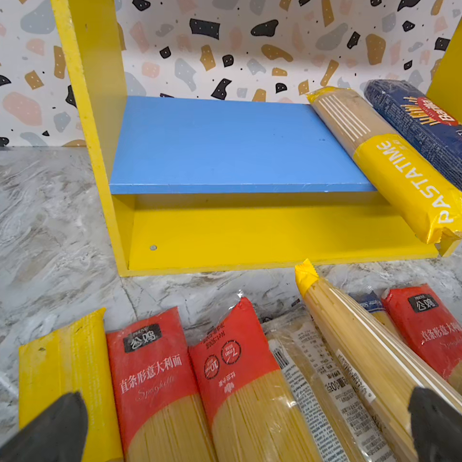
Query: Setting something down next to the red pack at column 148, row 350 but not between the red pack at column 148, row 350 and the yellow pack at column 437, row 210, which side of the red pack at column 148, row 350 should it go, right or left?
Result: left
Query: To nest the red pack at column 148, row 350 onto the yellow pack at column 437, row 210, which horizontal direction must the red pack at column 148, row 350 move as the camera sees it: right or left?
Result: right
